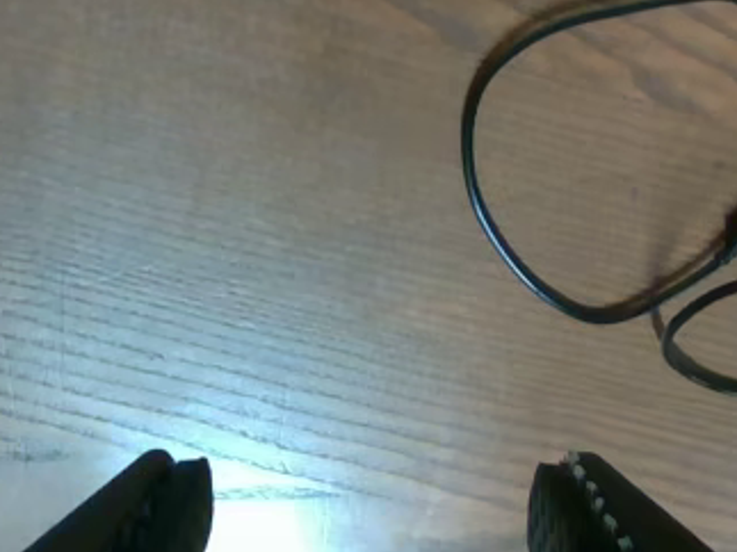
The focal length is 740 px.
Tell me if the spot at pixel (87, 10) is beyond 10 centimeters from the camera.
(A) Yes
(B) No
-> (A)
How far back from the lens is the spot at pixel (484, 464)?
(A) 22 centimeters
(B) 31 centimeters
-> (B)
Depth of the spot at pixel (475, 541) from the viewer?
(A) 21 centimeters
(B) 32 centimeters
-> (B)
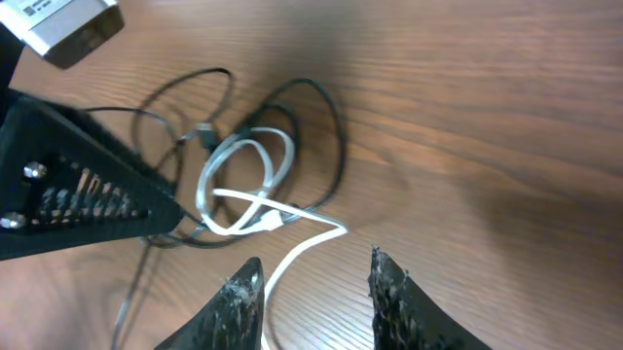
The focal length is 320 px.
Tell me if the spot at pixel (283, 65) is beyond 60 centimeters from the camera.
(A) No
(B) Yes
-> (A)
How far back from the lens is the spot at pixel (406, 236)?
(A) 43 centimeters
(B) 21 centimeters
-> (B)
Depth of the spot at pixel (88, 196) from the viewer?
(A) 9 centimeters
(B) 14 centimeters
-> (B)
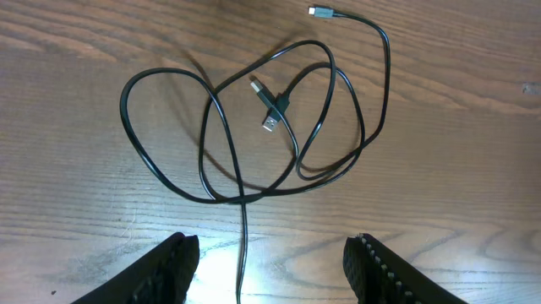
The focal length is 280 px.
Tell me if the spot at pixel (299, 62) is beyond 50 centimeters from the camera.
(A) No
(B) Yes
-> (A)
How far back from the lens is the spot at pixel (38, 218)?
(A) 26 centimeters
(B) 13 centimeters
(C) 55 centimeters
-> (A)
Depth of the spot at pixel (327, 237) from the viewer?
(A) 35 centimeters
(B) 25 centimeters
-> (A)
